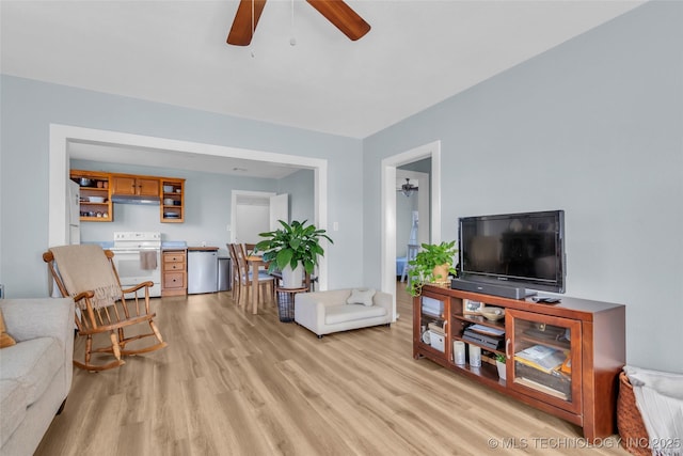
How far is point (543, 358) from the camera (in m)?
2.010
